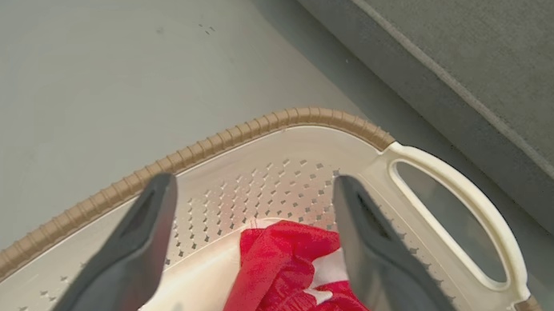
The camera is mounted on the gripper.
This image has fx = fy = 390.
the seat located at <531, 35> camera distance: 287 millimeters
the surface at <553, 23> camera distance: 274 millimeters
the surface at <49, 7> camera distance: 465 millimeters
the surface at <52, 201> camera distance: 345 millimeters
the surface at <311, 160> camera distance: 282 millimeters
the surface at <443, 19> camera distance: 323 millimeters
